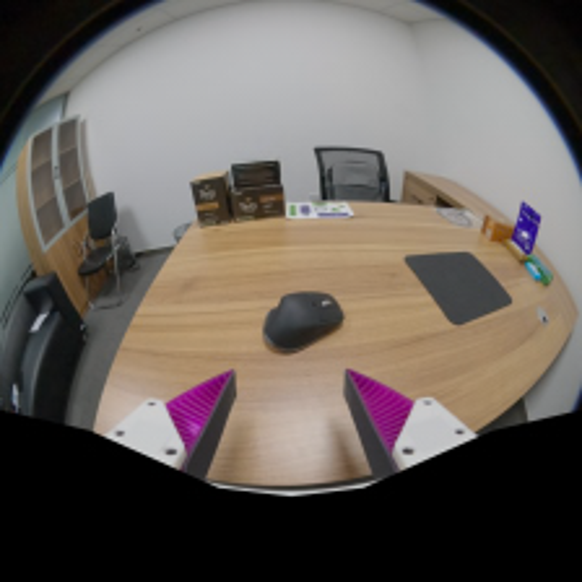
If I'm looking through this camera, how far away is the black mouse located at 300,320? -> Approximately 11.5 inches
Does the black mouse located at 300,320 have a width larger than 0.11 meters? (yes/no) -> No
